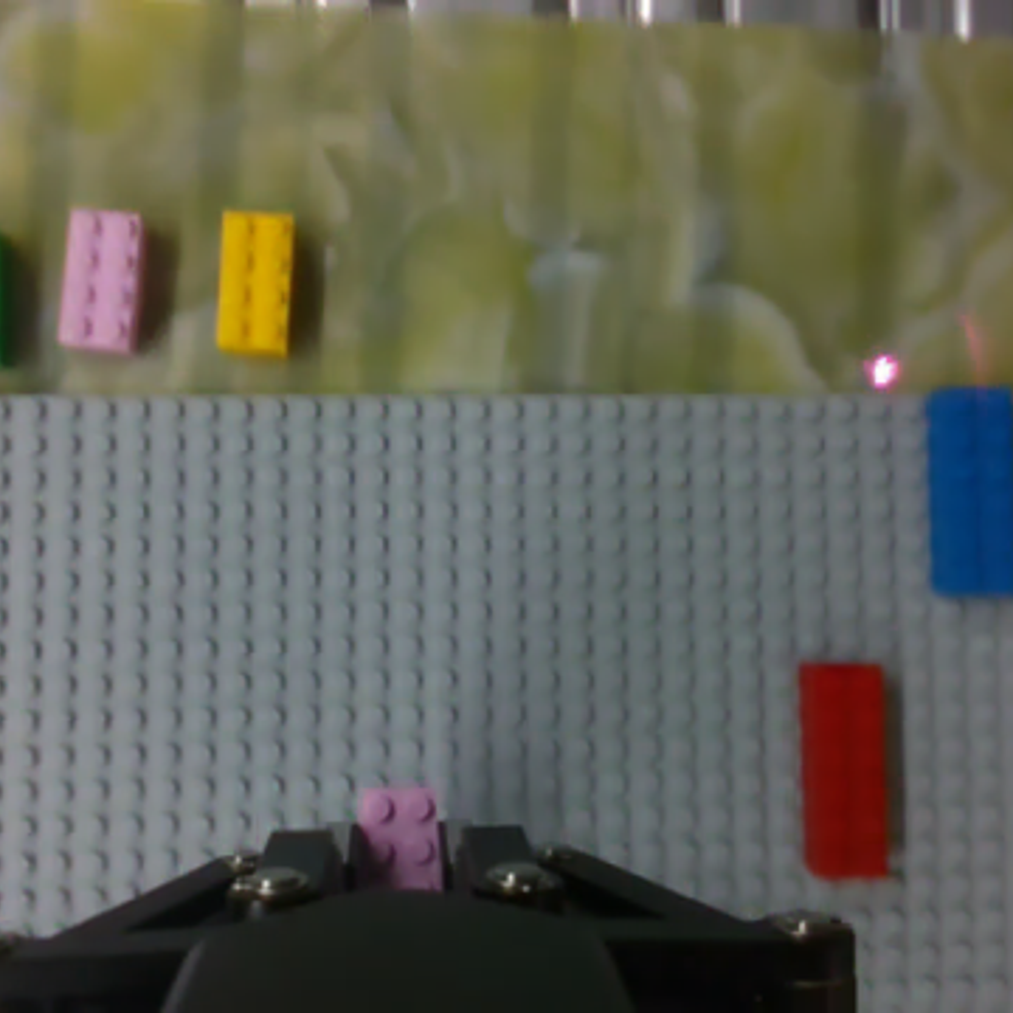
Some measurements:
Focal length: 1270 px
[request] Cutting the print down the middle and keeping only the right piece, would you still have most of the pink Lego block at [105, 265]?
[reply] no
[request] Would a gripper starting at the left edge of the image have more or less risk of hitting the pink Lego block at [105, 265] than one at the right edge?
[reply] more
